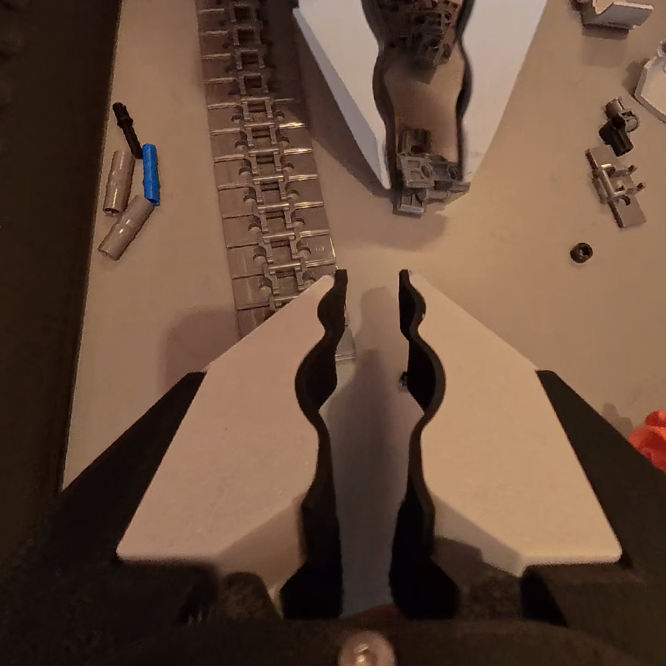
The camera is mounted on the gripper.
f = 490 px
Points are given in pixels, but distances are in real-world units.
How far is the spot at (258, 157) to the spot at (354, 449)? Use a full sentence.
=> The estimated distance from the spot at (354, 449) to the spot at (258, 157) is 11.7 cm.
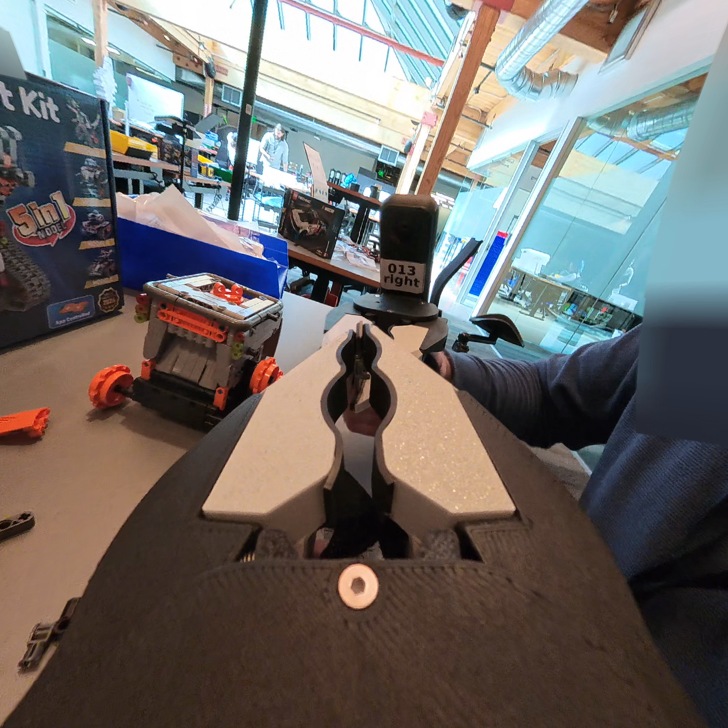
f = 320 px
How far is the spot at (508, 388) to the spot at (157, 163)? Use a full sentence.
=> The estimated distance from the spot at (157, 163) to the spot at (508, 388) is 286.9 cm.
